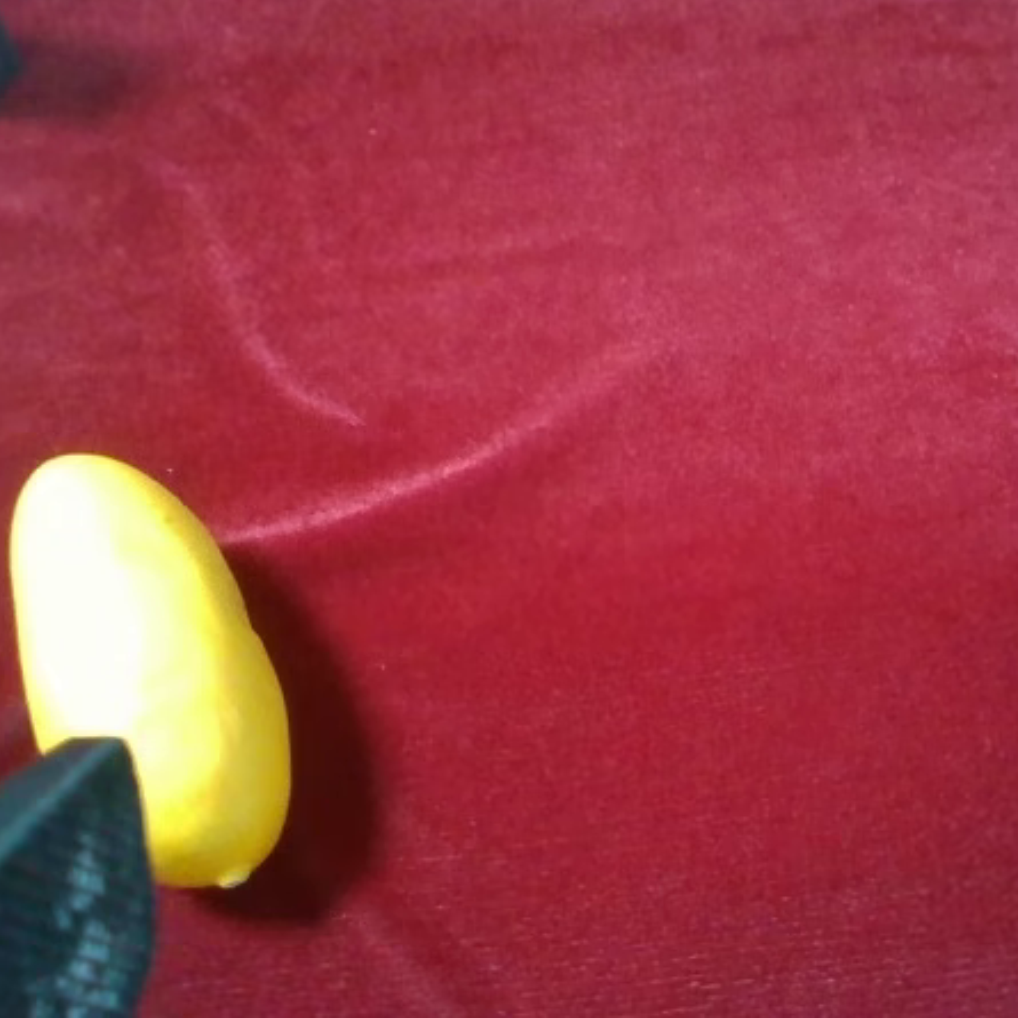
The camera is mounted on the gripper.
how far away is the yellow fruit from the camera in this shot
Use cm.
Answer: 33.6
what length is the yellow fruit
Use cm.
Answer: 12.2
